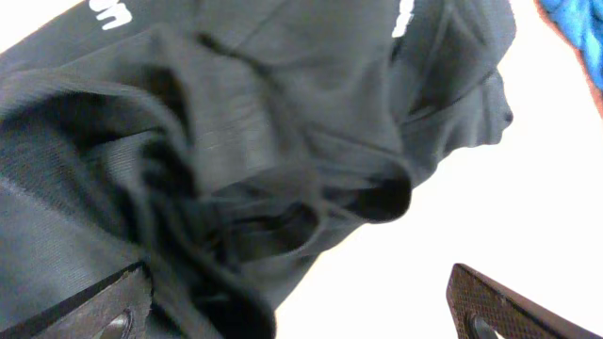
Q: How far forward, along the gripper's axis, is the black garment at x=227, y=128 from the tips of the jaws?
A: 3.0 cm
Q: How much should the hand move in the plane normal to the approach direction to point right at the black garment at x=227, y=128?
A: 2.5 cm to the left / 3.9 cm up
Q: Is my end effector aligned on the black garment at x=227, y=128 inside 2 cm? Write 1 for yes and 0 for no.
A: 0
